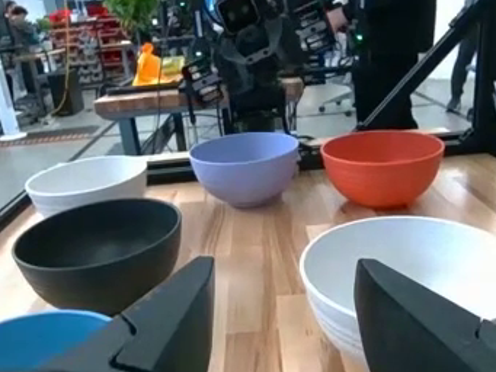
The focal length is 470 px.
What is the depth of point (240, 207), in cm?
62.1
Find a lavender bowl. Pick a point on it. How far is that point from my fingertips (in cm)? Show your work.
Where the fingertips would meet: at (294, 283), depth: about 11.0 cm
Lavender bowl: at (245, 166), depth: about 56.5 cm
Forward = object depth - fingertip depth = 56.5 - 11.0 = 45.5 cm
Right of the fingertips: about -1.7 cm
Down from the fingertips: about -6.0 cm
Straight-line distance = sqrt(forward^2 + right^2 + down^2) = sqrt(45.5^2 + (-1.7)^2 + (-6.0)^2) = 45.9 cm
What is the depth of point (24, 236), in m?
0.421
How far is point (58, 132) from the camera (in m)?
4.710
